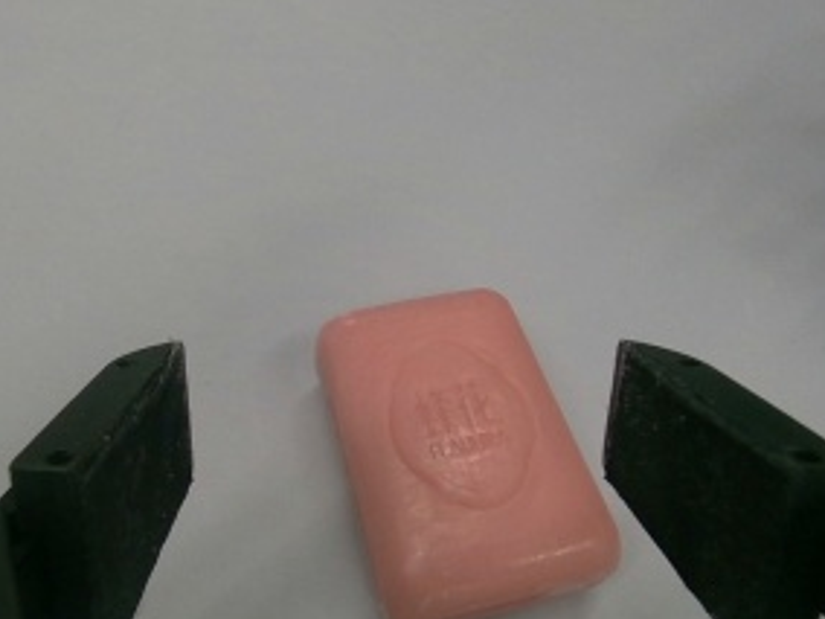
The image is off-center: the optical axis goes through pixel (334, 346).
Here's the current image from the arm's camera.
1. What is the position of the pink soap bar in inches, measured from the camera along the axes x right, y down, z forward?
(1.3, 1.4, 5.2)
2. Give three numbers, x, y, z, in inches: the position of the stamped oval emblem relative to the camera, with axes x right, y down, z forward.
(1.1, 0.7, 5.7)
